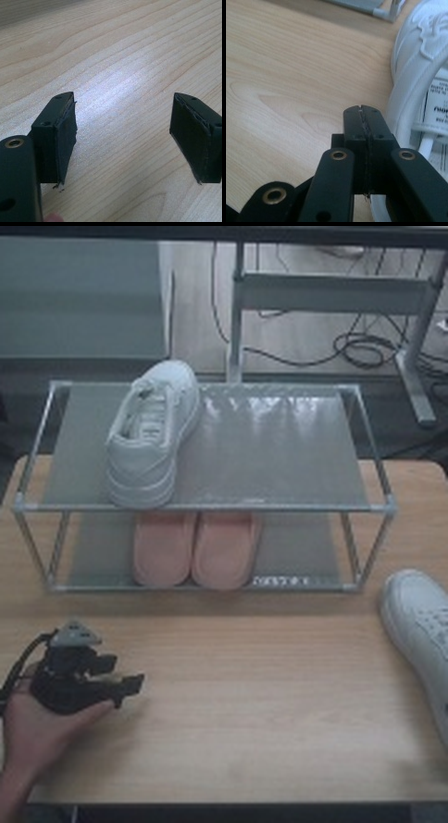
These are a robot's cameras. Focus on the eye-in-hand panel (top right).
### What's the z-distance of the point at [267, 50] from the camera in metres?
0.272m

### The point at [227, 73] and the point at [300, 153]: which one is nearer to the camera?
The point at [300, 153]

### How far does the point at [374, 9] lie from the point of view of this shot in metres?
0.302m

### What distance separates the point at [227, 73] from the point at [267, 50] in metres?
0.058m

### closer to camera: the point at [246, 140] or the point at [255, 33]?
The point at [246, 140]

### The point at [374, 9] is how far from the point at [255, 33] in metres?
0.180m

